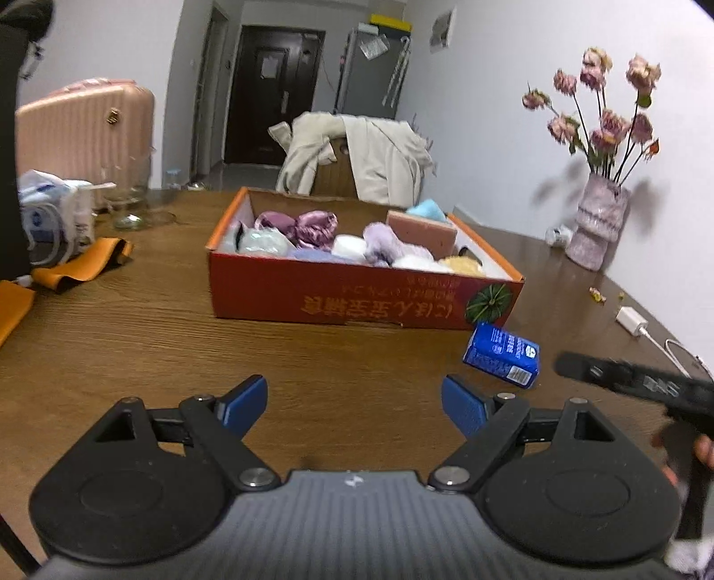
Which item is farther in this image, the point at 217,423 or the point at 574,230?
the point at 574,230

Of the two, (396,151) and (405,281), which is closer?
(405,281)

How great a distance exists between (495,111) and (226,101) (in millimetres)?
3903

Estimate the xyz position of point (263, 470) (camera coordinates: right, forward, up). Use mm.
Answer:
(-20, 63, -37)

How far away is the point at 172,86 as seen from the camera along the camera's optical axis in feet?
6.61

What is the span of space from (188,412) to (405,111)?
2935 mm

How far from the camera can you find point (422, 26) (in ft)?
6.80

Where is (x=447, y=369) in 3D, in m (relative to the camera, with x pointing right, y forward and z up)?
(0.085, 0.298, -0.067)

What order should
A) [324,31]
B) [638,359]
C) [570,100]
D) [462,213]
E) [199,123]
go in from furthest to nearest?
[324,31], [199,123], [462,213], [570,100], [638,359]

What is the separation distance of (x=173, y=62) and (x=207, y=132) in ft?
5.13

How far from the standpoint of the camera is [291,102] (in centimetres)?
395.5

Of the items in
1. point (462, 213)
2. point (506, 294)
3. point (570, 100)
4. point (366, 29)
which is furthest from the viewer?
point (366, 29)

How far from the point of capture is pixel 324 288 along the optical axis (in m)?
0.30

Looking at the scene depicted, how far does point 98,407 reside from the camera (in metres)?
0.18

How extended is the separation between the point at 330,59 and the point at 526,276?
4.50 metres

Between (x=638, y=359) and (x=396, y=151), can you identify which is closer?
(x=638, y=359)

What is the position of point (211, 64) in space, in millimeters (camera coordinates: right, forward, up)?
(-1669, 2888, 2693)

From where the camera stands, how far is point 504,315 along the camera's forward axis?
35.6cm

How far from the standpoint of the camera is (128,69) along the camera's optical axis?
5.607ft

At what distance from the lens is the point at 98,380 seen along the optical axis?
0.20 meters

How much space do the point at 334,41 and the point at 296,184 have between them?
388.9 cm

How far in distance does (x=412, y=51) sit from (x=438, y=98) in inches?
38.80

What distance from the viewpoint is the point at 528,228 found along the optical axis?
106.8 cm
